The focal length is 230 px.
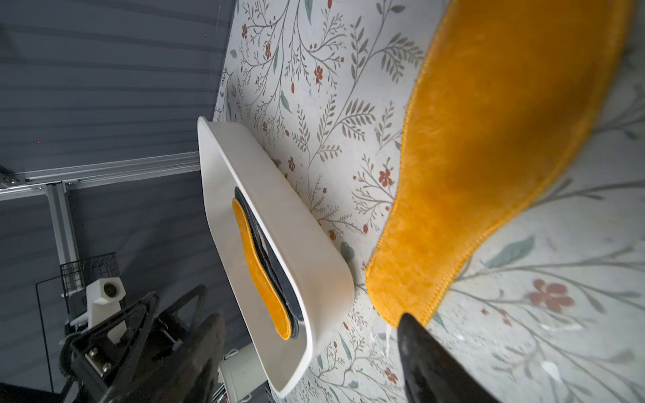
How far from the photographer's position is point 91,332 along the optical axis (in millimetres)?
224

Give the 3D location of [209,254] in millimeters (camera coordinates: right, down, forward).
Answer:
(-332, 171, 729)

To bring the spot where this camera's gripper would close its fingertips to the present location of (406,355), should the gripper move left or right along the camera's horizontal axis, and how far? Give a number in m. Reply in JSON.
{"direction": "right", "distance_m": 0.036}

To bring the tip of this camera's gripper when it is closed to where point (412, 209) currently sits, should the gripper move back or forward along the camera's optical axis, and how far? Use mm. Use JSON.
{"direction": "forward", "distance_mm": 61}

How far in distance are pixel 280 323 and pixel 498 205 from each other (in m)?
0.304

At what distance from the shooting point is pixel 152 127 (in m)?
0.557

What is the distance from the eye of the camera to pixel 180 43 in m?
0.391

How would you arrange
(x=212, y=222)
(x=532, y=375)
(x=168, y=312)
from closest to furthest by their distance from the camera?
1. (x=532, y=375)
2. (x=168, y=312)
3. (x=212, y=222)

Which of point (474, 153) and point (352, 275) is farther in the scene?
point (352, 275)

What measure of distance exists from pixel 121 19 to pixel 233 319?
2.329 ft

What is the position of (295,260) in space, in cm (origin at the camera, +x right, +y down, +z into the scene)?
(-1.5, 5.1, 19.7)

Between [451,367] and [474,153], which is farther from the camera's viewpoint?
[474,153]

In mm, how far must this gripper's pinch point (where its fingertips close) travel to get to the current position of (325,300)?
104

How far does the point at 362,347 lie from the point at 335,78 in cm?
25.8

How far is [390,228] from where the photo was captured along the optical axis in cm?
17.4

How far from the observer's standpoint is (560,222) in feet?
0.341

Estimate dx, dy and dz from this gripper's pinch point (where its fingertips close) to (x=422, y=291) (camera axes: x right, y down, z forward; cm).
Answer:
(7.9, 1.2, 6.7)

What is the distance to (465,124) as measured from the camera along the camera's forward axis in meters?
0.120

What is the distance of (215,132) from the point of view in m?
0.303

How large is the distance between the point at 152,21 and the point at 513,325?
1.722 feet

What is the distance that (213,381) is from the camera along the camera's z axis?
8.7 cm

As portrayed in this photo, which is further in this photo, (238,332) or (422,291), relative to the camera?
(238,332)

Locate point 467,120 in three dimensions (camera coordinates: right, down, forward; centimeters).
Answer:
(8.2, -3.8, 11.9)

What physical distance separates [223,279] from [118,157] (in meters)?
0.435

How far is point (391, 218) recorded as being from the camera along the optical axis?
0.173 metres

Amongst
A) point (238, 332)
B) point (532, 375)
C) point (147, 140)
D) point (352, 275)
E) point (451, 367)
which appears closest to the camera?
point (451, 367)

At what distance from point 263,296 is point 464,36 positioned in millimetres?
360
